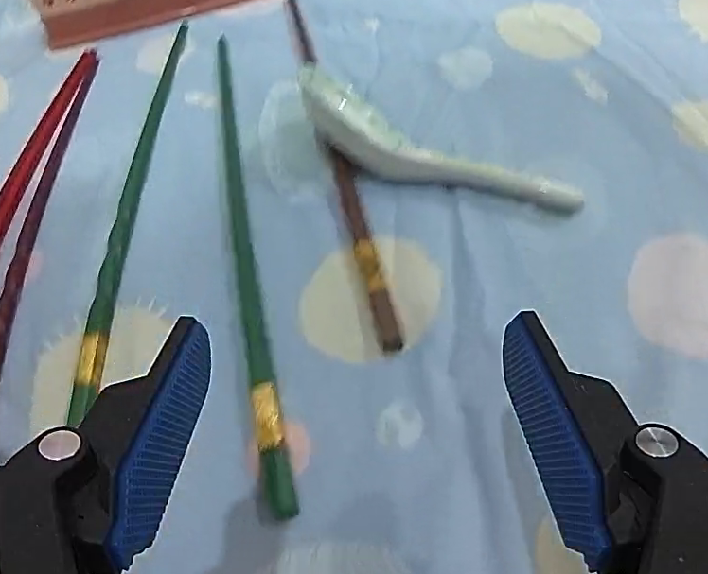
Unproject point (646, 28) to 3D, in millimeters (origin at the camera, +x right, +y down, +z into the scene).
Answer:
(144, -120, 240)

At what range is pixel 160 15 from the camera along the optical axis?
0.310 meters

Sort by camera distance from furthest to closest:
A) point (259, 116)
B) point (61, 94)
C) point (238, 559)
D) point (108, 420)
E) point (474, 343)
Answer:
point (61, 94) > point (259, 116) > point (474, 343) > point (238, 559) > point (108, 420)

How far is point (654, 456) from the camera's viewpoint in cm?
7.3

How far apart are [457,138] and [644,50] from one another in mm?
106

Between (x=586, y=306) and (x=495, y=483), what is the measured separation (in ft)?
0.204

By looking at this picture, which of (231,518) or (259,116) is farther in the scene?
(259,116)

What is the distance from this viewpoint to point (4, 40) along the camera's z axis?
1.148ft

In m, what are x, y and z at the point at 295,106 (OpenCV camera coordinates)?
(-0.026, -0.078, 0.247)

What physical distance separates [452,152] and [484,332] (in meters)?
0.078

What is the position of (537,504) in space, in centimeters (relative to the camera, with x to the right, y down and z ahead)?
(4.7, 5.9, 14.3)

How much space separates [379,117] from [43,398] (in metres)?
0.168

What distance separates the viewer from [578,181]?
0.200m

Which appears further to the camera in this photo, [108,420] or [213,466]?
[213,466]

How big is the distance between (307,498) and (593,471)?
0.099 m

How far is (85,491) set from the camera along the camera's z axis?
2.88 inches

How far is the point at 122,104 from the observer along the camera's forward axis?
270 mm

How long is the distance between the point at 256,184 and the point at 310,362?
8.1 cm

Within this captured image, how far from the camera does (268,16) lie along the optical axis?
0.295 metres

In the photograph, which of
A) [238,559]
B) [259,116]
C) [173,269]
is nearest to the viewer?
[238,559]

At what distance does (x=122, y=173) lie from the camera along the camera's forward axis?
0.790ft

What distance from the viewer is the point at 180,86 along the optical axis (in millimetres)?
270

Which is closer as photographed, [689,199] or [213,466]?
[213,466]
